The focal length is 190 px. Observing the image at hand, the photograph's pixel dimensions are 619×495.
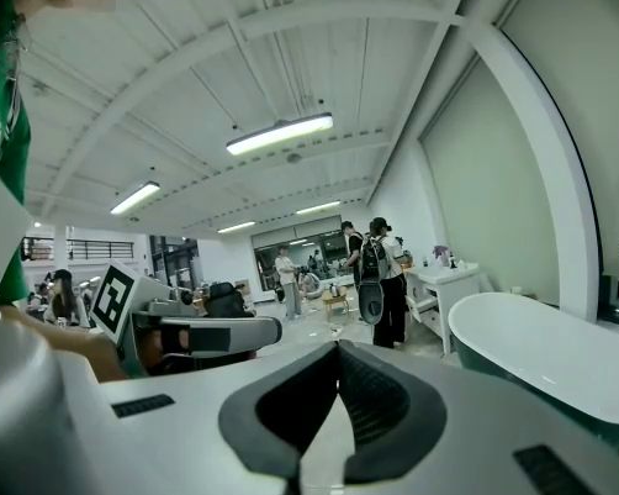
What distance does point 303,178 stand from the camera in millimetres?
3750

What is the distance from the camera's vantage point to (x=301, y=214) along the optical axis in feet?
15.481

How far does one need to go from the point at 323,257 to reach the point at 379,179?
2304 millimetres

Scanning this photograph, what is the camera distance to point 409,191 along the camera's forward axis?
2568 millimetres

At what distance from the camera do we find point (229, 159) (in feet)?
8.545

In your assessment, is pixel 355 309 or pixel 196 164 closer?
pixel 196 164

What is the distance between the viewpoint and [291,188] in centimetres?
418.0

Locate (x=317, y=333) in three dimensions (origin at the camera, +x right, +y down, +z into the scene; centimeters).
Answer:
(10.2, 139.2, 285.4)

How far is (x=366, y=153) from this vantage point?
3037mm

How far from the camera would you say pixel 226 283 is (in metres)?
2.380

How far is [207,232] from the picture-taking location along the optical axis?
4.684 metres

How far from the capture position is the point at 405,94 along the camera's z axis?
5.206 feet

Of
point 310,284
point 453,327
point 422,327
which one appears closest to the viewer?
point 453,327

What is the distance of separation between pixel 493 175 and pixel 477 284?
1020mm

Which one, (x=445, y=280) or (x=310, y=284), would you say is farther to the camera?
(x=310, y=284)

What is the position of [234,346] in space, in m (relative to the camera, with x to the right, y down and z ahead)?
(-0.063, 0.079, 0.140)

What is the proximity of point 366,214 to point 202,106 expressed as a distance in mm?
3995

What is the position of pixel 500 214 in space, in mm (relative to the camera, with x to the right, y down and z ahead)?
(1609, -305, 1092)

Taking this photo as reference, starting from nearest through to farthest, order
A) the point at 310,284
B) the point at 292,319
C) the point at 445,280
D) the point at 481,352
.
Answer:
the point at 481,352, the point at 445,280, the point at 292,319, the point at 310,284

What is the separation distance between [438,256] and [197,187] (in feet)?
12.391

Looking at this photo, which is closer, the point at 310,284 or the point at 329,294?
the point at 329,294

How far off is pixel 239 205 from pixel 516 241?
4995 millimetres

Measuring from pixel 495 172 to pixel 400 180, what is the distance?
1.867 metres
